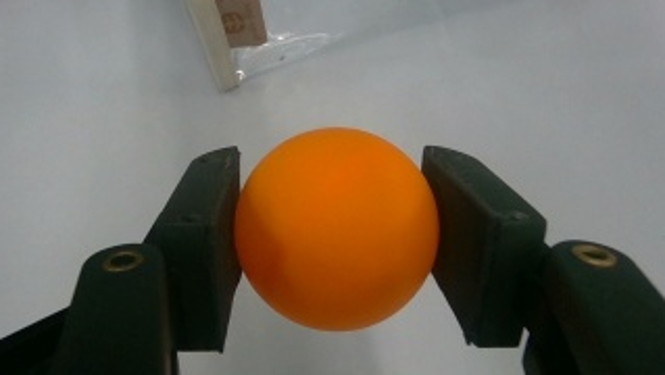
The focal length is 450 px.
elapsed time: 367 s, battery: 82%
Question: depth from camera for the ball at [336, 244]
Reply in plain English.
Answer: That's 0.085 metres.

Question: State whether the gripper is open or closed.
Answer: The gripper is closed on the object between its jaws.

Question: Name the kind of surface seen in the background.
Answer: A plain, pale whitish-grey surface

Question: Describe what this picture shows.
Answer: Two dark gripper jaws hold a smooth orange ball above a pale surface, with part of a clear plastic item and a brown piece at the top edge.

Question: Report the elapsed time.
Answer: The elapsed time is 367 s.

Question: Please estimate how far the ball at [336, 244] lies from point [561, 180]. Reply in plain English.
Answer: It's about 0.159 metres.

